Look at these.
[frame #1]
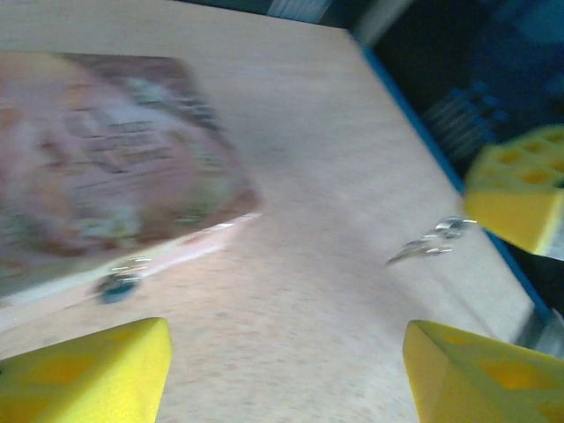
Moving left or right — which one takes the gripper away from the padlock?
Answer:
right
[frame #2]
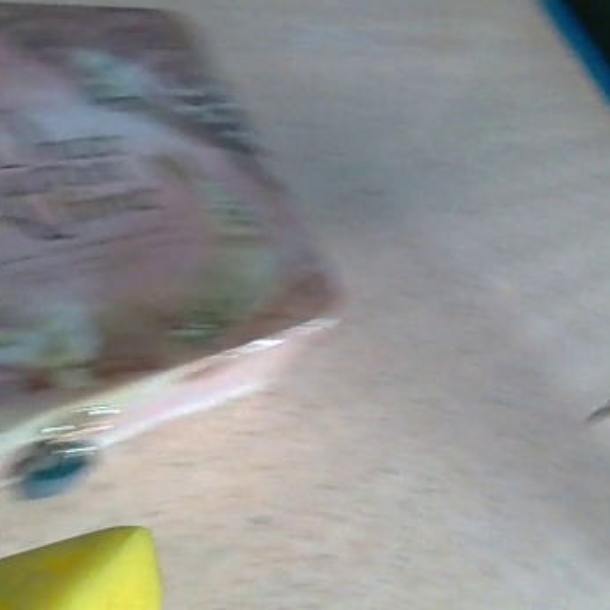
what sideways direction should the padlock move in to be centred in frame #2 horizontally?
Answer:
right
